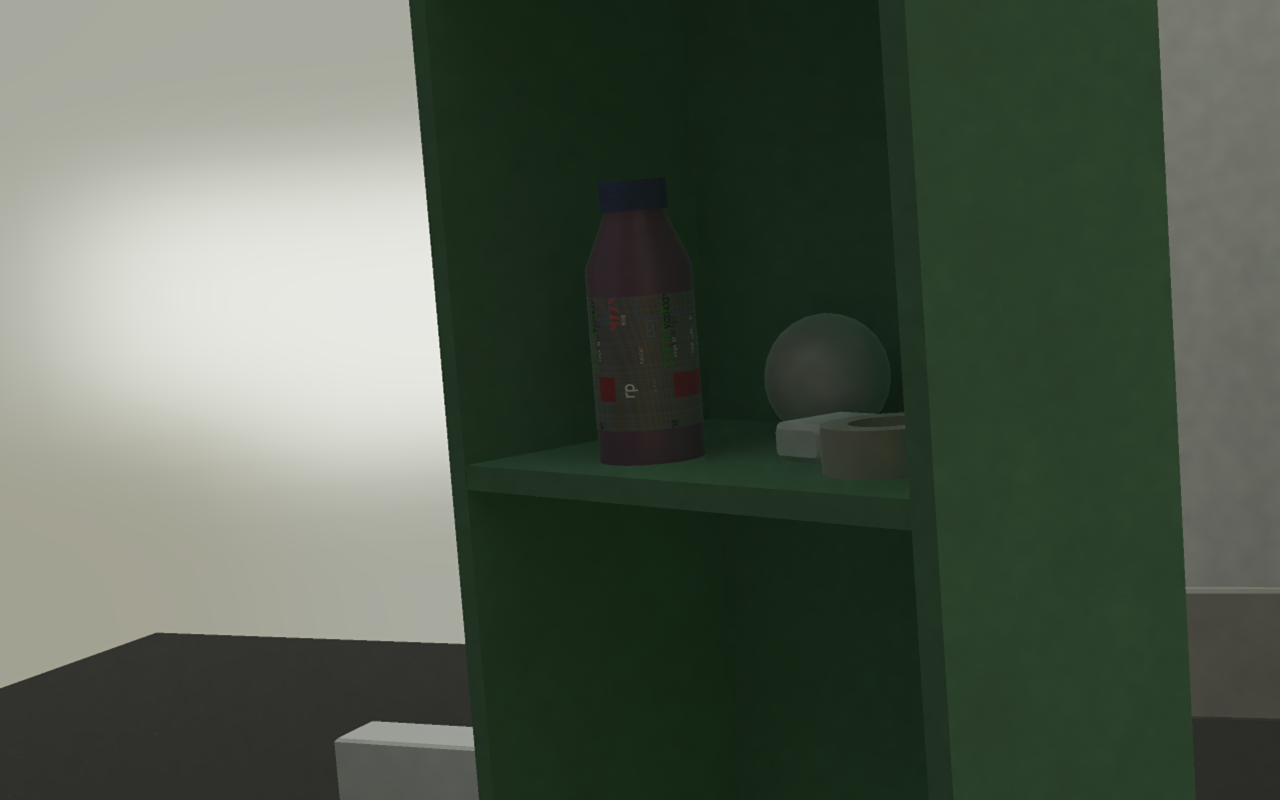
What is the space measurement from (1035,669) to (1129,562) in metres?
0.073

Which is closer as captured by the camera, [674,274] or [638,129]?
[674,274]

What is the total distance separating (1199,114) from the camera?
5102 millimetres

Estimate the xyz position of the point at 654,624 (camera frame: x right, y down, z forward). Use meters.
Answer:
(0.007, 0.112, 0.951)

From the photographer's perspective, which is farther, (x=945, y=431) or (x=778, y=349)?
(x=778, y=349)

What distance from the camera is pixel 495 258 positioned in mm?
876

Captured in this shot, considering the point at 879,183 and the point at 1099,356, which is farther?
the point at 879,183

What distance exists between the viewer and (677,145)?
955 mm

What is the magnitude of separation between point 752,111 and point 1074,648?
12.86 inches

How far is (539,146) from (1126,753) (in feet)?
1.243

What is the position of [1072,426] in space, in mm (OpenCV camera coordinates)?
(165, 10, 728)

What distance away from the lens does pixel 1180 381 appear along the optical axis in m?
5.295

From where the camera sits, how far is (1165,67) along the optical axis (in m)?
5.206

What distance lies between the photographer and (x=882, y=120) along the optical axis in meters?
0.871

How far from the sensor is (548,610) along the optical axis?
0.903m

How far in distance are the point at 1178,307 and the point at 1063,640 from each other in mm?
4743

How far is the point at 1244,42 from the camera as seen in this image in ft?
16.122
